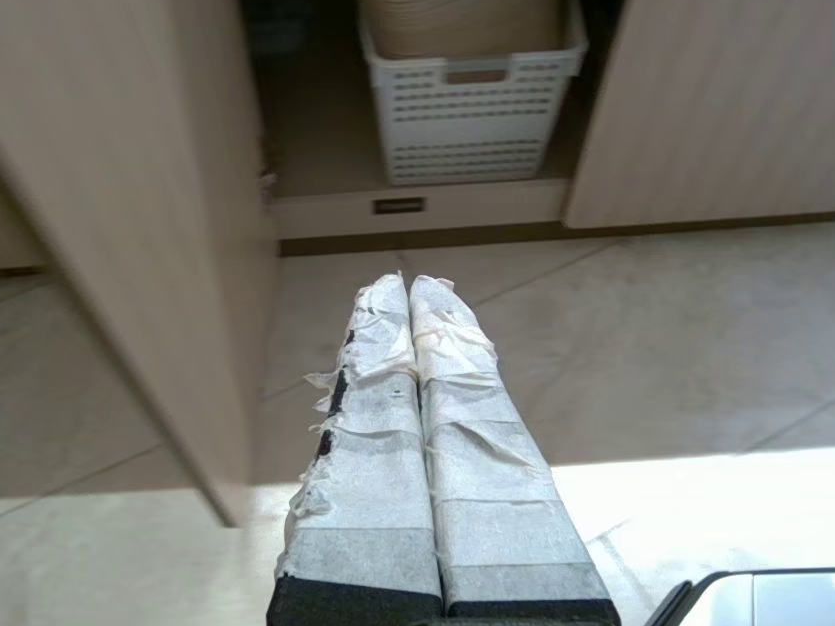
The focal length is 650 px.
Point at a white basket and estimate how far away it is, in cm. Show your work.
Position in the image: (465, 132)
Edge pixels: (377, 113), (571, 77)
Span in the image = sqrt((571 - 377)^2 + (113 - 77)^2) = 197 px
Real span ≈ 23.7 cm
Depth = focal length * real span / span in the image = 650 * 23.7 / 197 = 78.2 cm
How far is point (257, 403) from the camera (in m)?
0.776
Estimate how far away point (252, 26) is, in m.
1.126
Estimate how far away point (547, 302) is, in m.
0.885
